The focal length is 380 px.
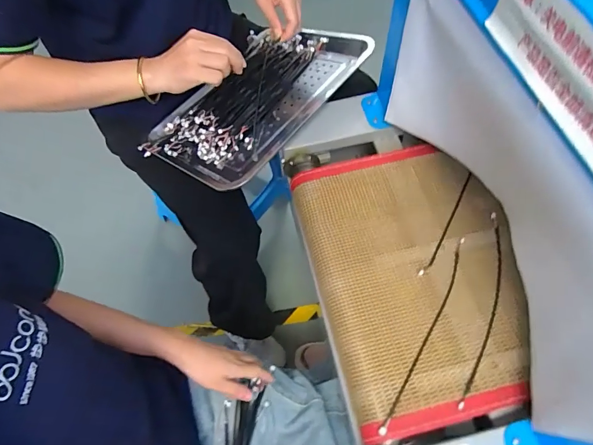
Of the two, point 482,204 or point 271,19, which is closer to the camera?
point 482,204

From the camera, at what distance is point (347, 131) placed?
636 millimetres

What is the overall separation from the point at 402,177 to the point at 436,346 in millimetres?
257

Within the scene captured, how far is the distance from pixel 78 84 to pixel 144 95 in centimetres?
9.0

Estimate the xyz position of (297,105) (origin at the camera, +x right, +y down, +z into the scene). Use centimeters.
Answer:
(0.1, -21.0, 67.2)

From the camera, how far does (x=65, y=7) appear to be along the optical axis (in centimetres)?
54.9

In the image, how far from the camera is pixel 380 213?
57.3 centimetres

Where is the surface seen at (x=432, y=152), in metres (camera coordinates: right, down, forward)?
(0.219, -0.112, 0.603)

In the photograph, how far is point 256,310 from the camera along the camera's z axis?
854mm

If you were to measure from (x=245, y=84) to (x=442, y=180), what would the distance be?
39.5 centimetres

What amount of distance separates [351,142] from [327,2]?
1657 mm

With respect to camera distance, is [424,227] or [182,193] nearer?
[424,227]

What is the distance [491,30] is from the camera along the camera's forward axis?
0.34m

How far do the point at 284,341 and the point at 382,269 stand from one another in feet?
1.86

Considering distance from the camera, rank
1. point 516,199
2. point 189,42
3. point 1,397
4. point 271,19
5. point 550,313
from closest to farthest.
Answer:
point 1,397
point 550,313
point 516,199
point 189,42
point 271,19

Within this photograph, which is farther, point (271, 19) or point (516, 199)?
point (271, 19)

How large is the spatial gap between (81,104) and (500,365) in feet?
2.26

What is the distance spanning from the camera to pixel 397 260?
536mm

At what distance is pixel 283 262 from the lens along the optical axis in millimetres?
1270

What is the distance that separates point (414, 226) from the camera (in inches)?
22.01

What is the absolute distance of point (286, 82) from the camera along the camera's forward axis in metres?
0.70

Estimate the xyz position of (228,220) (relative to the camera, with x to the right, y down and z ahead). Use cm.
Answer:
(-13.8, -0.4, 75.5)

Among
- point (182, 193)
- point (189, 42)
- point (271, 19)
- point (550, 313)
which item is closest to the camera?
point (550, 313)
